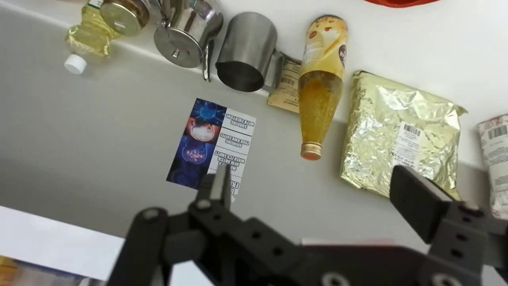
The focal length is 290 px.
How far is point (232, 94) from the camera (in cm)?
60.3
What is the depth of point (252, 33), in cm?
52.9
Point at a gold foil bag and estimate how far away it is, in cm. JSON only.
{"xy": [377, 126], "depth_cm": 60.8}
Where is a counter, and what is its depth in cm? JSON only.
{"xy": [397, 51], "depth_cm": 56.6}
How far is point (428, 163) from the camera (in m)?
0.620
